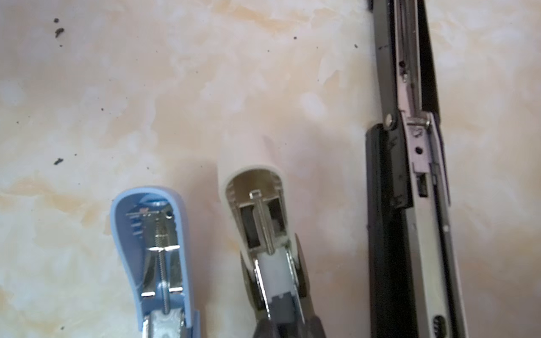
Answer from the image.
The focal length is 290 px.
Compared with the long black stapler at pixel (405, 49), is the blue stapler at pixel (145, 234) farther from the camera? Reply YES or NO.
NO.
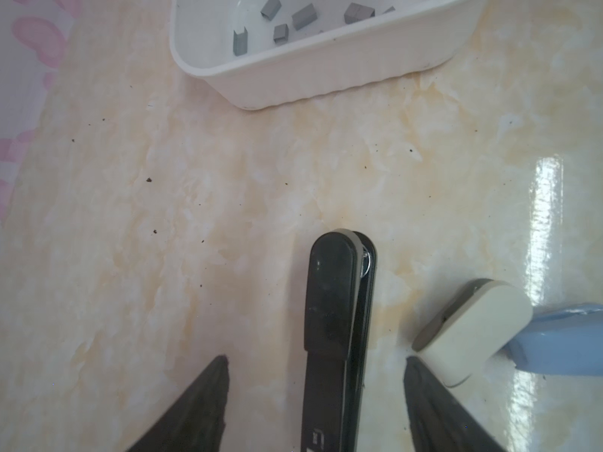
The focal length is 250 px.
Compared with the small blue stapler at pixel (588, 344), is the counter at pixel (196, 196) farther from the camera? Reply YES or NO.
YES.
